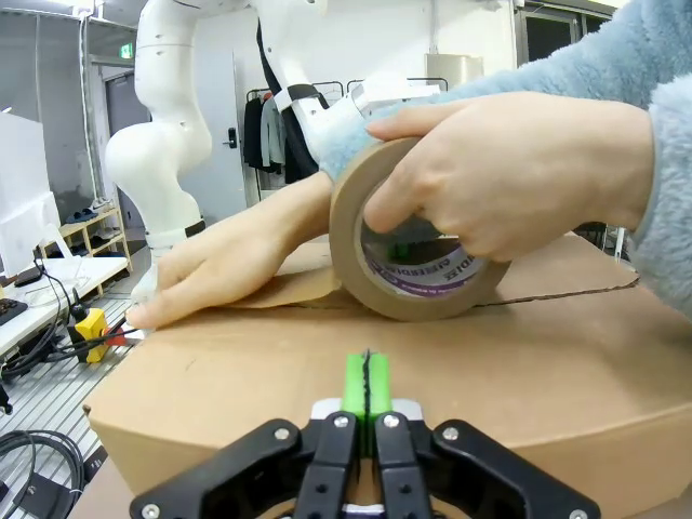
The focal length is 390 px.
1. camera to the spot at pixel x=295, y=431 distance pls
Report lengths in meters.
0.103
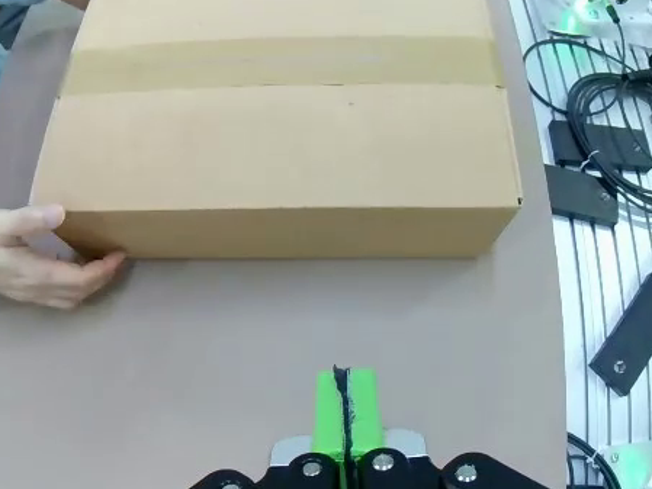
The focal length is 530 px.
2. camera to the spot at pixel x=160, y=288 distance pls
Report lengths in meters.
0.430
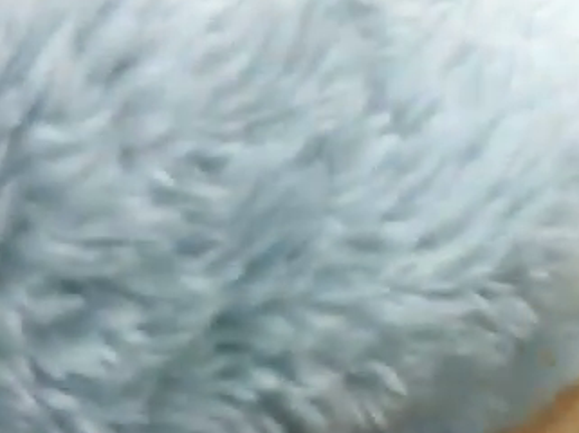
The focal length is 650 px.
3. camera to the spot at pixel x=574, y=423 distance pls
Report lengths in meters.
0.153
